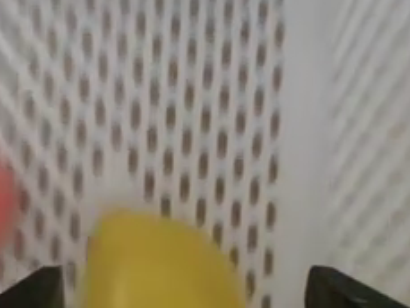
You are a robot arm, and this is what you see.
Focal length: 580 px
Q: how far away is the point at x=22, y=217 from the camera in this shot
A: 17.2 cm
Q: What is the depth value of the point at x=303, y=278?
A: 17.9 cm
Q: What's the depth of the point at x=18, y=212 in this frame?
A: 17.2 cm
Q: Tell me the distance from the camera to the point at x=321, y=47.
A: 19.3 cm
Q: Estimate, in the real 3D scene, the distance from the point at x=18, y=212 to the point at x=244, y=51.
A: 8.7 cm
